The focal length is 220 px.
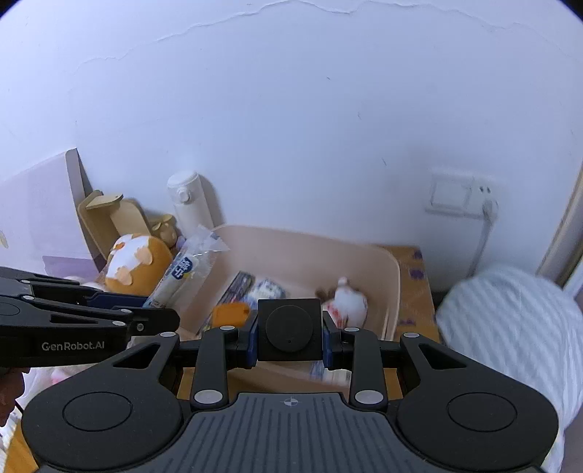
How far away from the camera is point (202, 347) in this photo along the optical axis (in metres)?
0.072

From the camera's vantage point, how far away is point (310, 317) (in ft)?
0.347

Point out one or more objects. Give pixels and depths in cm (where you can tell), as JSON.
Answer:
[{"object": "cardboard box", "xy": [109, 218]}, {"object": "striped blanket", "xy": [510, 320]}, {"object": "black square block", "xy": [289, 327], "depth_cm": 10.2}, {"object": "small white-brown plush", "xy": [346, 302]}]

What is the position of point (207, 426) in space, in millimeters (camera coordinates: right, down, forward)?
(-20, 43, 38)

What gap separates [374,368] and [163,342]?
77 millimetres

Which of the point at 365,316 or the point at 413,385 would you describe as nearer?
the point at 413,385

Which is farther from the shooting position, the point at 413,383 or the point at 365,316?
the point at 365,316

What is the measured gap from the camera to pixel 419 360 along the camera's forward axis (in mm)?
61

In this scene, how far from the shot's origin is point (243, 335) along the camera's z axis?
0.308 ft

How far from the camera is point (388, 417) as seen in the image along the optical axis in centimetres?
4.2

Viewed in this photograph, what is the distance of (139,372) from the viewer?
0.168ft

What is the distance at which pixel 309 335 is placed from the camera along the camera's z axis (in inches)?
3.89

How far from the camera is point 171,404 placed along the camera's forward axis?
1.69 inches

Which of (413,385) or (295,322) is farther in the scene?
(295,322)

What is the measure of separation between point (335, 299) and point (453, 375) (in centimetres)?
22.6

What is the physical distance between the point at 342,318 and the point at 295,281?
0.376 ft

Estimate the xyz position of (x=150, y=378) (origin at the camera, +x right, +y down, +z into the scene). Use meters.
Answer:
(-0.043, 0.040, 0.050)

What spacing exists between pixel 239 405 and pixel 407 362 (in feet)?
0.191
